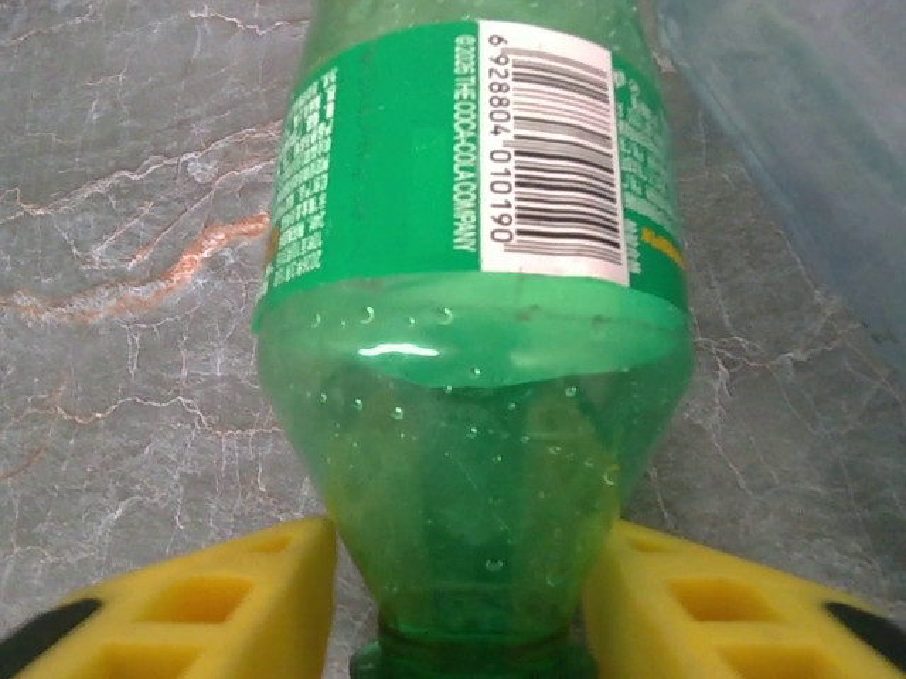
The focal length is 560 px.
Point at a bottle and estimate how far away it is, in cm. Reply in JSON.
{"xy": [473, 311], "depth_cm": 5.6}
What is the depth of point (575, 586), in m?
0.073
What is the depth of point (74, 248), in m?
0.154
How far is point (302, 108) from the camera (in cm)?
7.0
